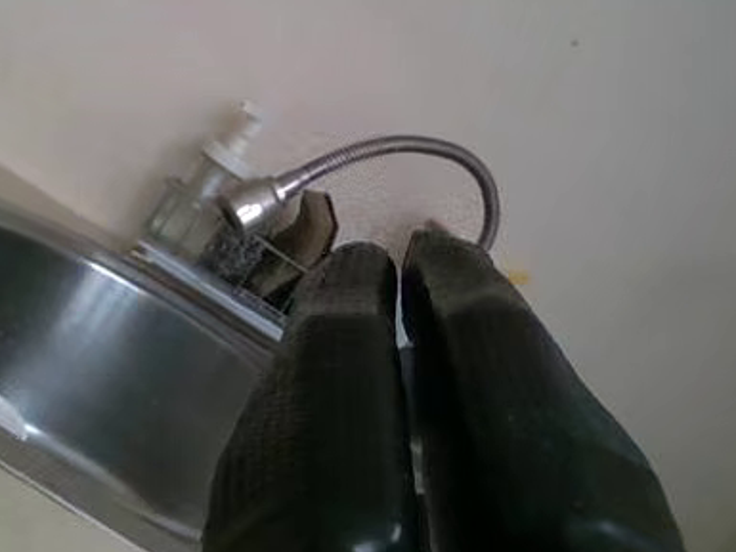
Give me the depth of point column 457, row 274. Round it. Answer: 0.08 m
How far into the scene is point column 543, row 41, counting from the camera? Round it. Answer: 0.80 m
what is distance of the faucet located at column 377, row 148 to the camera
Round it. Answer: 0.59 m
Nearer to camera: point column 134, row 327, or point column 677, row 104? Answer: point column 134, row 327
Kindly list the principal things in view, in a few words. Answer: Metal sink, flexible faucet, wire rack, clear bottle, dark gripper fingers.
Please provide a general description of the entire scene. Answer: The photo shows a sink area viewed at a tilted angle, with a shiny metal basin at the left and a pale surface behind it. A flexible metal faucet arches beside a wire rack that holds a clear bottle with a white top and some other items. Two dark gripper fingers extend from the bottom of the view and cover part of the scene.
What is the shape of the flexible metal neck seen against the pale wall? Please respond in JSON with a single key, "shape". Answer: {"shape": "curved arch"}
